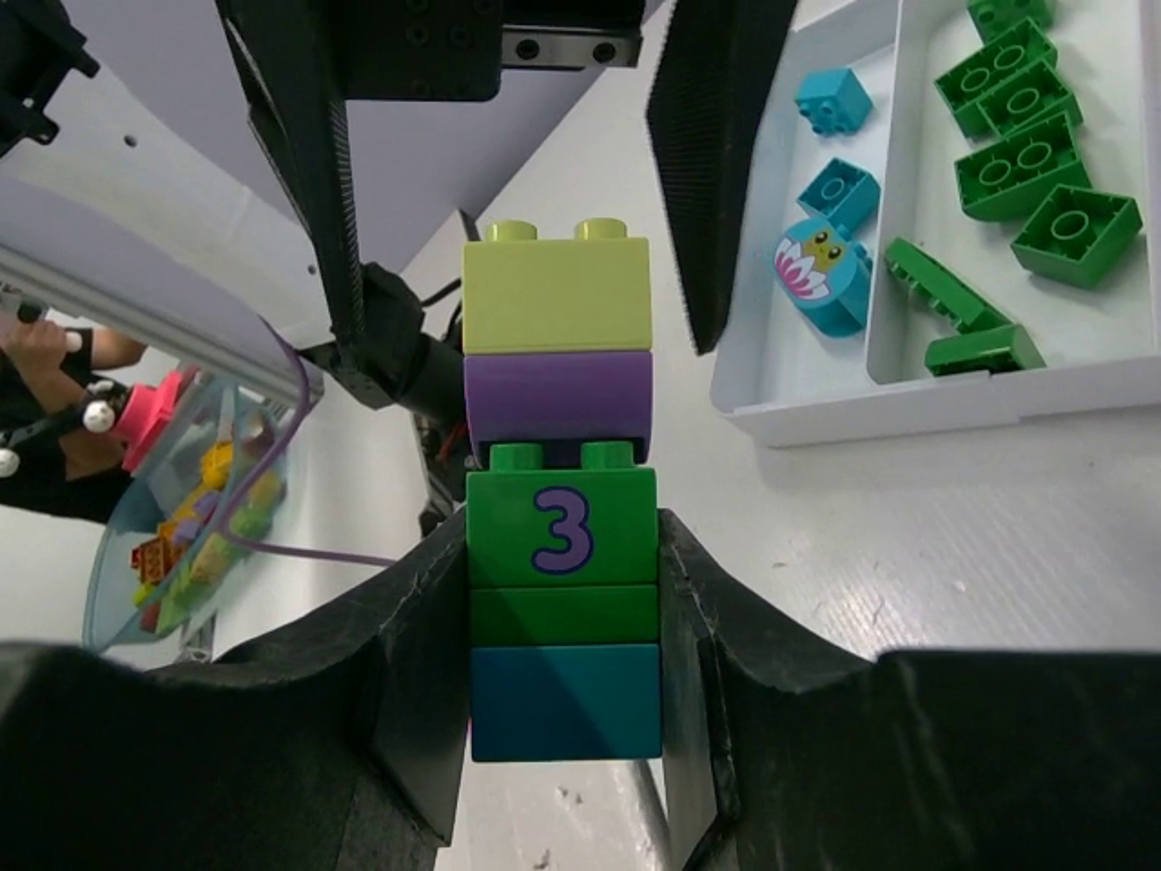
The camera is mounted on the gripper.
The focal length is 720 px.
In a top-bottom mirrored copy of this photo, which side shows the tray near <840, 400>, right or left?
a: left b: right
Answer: b
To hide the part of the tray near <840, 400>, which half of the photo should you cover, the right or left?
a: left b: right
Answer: b
